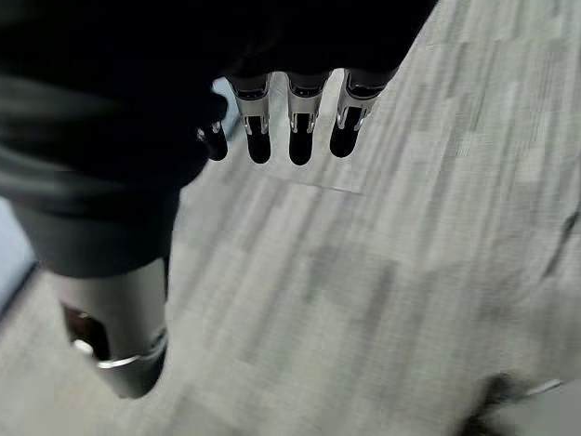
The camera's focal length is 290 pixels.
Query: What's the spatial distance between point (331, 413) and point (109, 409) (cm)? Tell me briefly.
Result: ~55.3 cm
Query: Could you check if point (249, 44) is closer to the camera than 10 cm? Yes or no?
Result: yes
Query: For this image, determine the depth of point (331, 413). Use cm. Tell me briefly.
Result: That's 54.6 cm.
